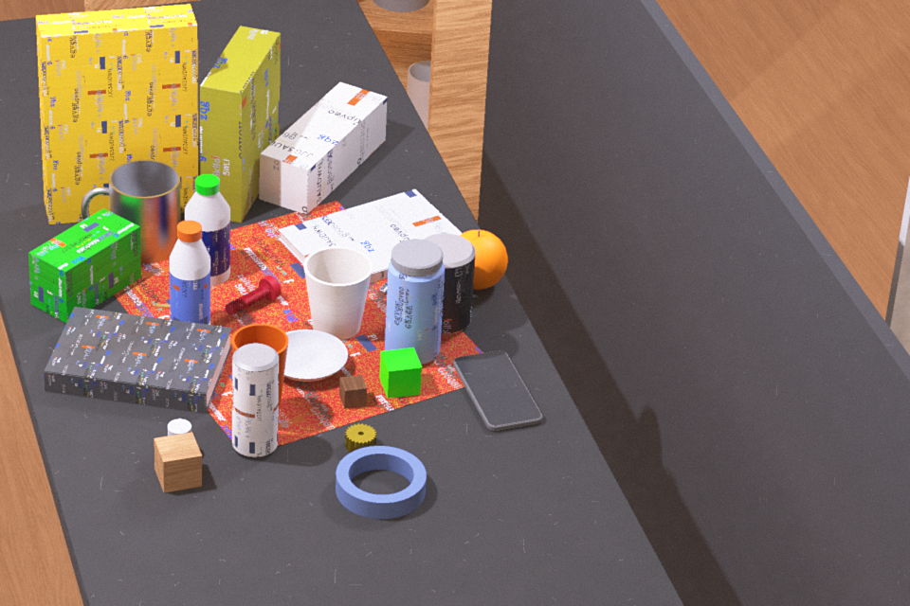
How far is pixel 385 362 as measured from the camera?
3.324m

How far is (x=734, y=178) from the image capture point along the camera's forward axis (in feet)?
11.108

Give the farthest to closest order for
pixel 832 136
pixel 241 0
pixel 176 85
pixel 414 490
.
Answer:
pixel 832 136 > pixel 241 0 > pixel 176 85 > pixel 414 490

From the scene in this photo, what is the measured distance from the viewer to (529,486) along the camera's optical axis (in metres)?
3.212

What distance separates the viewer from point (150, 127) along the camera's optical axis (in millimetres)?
3553

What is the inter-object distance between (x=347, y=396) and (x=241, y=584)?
34.2 centimetres

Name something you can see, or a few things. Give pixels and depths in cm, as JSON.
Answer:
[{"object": "can", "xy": [255, 400], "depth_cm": 317.3}, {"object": "block", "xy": [353, 391], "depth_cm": 330.0}]

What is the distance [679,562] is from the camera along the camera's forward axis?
3.771 meters

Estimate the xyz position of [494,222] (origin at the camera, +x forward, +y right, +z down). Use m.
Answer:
(4.420, 0.063, -0.129)

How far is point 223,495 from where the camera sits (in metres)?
3.170

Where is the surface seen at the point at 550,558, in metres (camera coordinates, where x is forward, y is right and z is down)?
(3.109, 0.108, 0.289)

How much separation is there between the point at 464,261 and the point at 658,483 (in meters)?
0.586

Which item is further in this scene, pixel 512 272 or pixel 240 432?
pixel 512 272

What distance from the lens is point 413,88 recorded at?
5349 mm

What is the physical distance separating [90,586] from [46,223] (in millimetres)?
721

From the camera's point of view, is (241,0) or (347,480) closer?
(347,480)

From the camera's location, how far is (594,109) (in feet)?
12.676

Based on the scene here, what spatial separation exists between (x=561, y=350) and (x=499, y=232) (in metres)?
0.316
